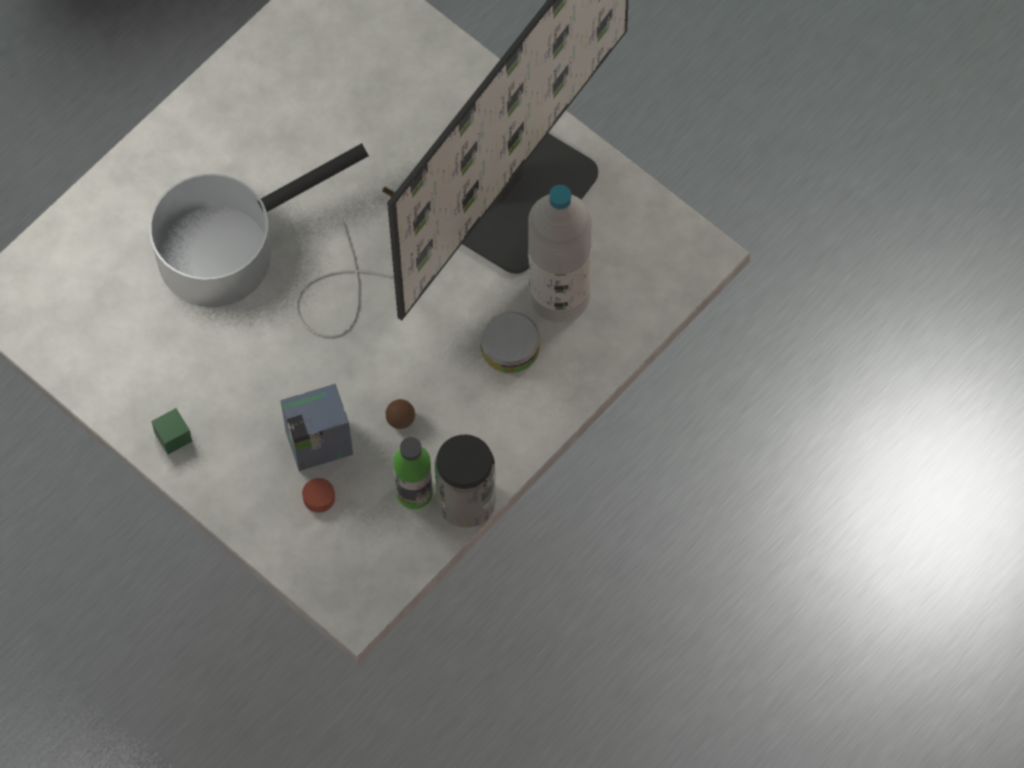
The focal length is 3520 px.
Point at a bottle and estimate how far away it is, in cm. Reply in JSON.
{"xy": [559, 255], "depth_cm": 487.1}
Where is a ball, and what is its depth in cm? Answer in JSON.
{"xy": [400, 414], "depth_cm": 496.2}
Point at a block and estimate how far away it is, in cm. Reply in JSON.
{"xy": [171, 431], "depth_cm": 495.5}
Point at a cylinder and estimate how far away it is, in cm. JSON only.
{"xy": [318, 495], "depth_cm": 493.4}
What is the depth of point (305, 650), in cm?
584.5
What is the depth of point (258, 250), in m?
5.012
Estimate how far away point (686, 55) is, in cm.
631.3
